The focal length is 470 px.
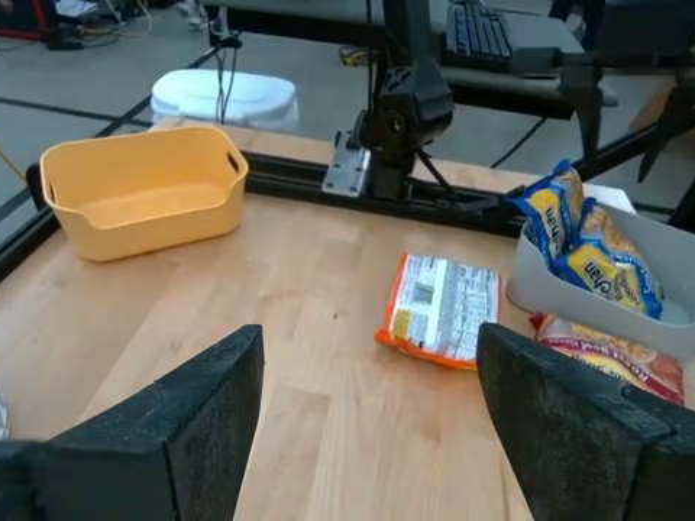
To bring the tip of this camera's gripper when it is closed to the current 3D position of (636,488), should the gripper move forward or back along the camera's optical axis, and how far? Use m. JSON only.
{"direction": "back", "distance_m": 0.050}

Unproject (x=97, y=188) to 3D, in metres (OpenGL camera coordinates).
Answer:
(-0.294, 0.084, -0.539)

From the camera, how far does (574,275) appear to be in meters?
0.454

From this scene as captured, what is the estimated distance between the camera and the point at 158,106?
1320mm

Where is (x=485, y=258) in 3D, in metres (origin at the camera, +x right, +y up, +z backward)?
(0.162, 0.003, -0.558)

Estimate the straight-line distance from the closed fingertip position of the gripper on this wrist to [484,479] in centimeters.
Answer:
29.7

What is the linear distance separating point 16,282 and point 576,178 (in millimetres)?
580

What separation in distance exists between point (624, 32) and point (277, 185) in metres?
0.401

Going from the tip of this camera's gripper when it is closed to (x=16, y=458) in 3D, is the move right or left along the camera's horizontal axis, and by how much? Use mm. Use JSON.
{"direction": "left", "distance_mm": 31}

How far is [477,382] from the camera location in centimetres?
41.9

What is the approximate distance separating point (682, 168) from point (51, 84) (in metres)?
3.651

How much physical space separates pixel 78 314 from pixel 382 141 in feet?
1.220

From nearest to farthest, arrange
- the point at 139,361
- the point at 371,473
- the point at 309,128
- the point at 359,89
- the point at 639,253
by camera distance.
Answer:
the point at 371,473
the point at 139,361
the point at 639,253
the point at 309,128
the point at 359,89

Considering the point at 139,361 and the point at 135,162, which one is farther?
the point at 135,162

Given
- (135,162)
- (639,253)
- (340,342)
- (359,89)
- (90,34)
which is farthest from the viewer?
(90,34)

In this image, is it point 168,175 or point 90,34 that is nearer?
point 168,175

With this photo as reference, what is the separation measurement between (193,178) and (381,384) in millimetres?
360

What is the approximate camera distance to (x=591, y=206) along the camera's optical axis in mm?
504

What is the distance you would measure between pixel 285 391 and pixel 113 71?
3258 millimetres

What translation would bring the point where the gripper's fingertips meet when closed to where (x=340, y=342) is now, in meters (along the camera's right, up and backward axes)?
(-0.013, -0.056, -0.330)

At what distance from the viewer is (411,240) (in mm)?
571

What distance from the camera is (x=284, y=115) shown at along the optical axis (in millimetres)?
1389

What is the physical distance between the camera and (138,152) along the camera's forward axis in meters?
0.546

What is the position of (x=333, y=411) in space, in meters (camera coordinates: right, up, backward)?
(-0.012, -0.123, -0.382)

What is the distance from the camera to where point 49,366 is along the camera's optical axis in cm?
38.3

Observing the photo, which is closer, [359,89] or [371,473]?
[371,473]

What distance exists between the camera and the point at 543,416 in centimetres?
7.9
